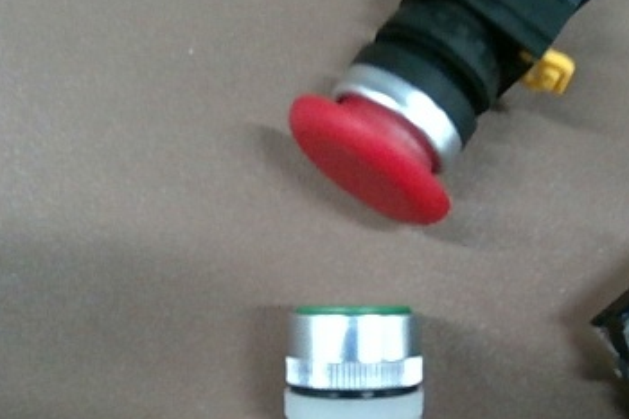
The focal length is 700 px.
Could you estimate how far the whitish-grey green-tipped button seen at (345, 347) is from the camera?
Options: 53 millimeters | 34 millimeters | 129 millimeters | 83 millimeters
129 millimeters

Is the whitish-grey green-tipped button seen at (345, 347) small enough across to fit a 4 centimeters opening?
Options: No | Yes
Yes

